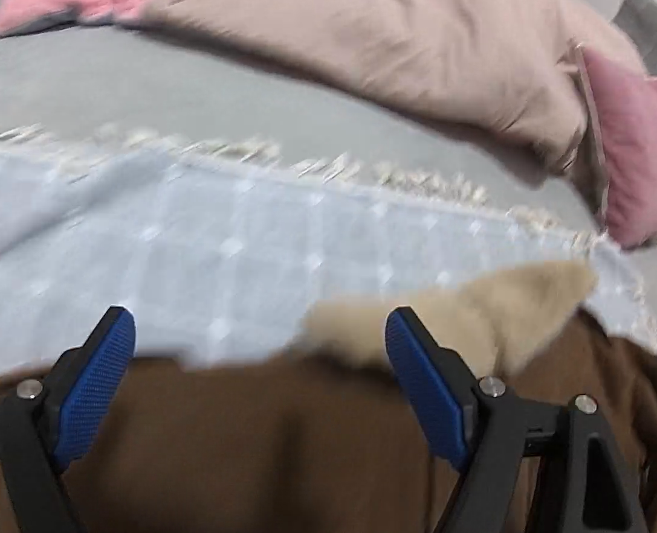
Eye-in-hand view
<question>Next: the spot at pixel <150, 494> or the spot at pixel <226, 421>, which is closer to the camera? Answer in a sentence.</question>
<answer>The spot at pixel <150, 494> is closer.</answer>
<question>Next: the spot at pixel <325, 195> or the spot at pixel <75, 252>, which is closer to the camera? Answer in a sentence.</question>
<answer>The spot at pixel <75, 252> is closer.</answer>
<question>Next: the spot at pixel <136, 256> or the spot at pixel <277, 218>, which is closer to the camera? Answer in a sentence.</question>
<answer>The spot at pixel <136, 256> is closer.</answer>
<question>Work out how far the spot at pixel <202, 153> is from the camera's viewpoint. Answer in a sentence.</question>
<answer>I'd say 12.8 inches.</answer>
